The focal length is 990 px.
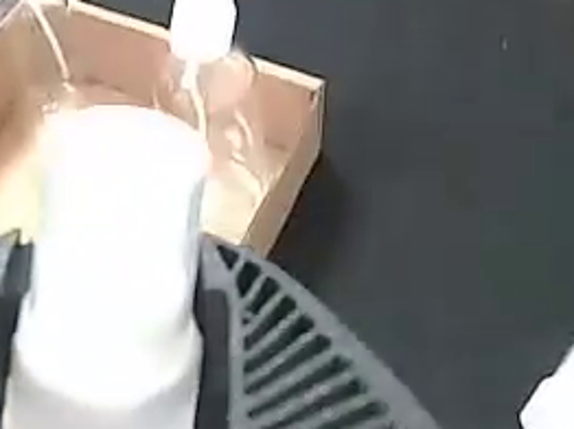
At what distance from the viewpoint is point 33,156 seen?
444mm

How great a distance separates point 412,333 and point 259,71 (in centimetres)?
11.8

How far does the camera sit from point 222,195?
41.4 cm

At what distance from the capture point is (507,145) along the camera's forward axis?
43.9 cm

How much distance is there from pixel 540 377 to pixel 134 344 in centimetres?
29.6

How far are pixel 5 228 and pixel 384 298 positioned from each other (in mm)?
163

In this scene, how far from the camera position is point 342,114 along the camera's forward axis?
45.1 centimetres

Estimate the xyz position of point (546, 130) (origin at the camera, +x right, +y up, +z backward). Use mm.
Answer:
(110, 37, -443)

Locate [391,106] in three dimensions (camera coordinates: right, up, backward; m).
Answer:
(0.047, 0.049, -0.452)

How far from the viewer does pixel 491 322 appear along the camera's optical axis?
40.0cm

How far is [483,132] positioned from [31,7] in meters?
0.202

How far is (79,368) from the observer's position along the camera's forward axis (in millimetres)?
117

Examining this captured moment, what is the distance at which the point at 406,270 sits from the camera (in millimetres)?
412

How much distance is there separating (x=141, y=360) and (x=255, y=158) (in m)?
0.304

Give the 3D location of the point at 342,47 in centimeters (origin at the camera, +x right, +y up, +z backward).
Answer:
(2.7, 7.9, -47.1)

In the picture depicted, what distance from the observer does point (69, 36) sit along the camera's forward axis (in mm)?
434

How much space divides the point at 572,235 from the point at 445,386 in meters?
0.083

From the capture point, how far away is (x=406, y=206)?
0.427m
